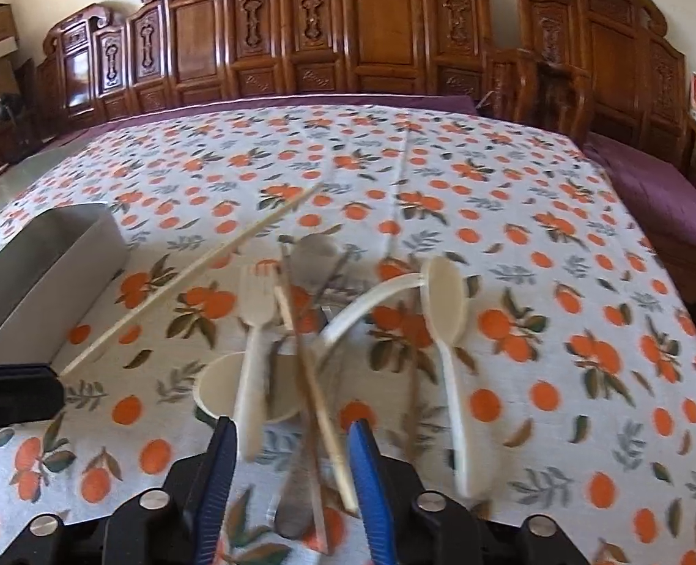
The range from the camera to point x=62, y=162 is 61.6 centimeters.
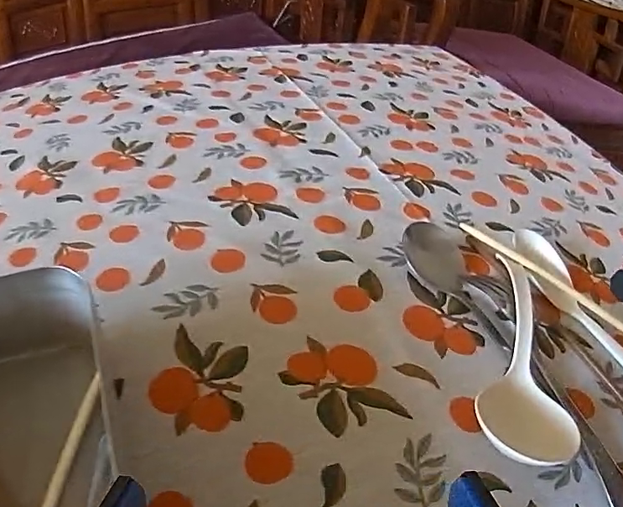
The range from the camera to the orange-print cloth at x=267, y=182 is 38.4 centimeters.
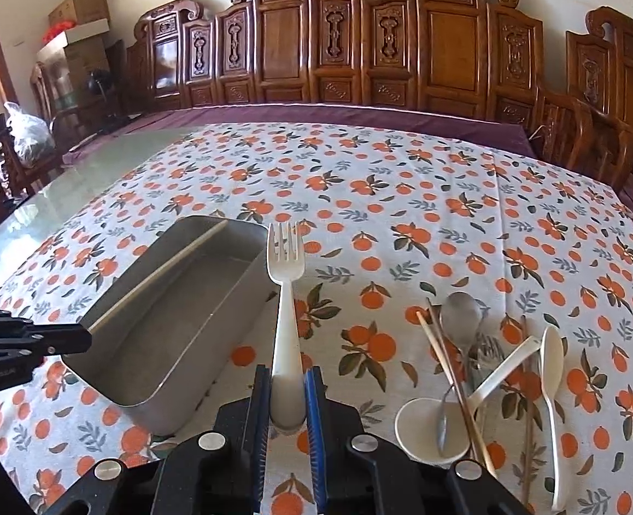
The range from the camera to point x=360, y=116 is 108.8 centimeters.
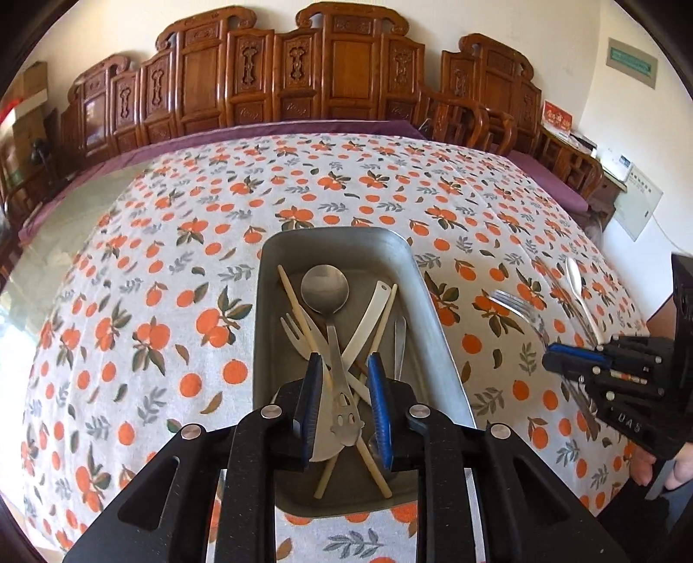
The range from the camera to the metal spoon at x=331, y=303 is 22.9 centimeters.
